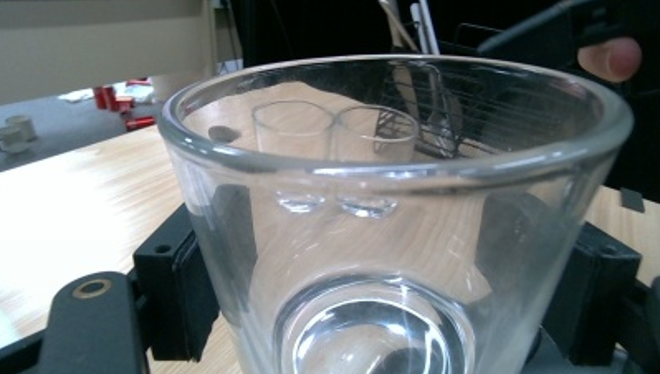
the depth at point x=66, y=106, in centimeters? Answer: 203.7
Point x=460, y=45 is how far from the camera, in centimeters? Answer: 39.2
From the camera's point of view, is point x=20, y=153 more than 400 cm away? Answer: No.
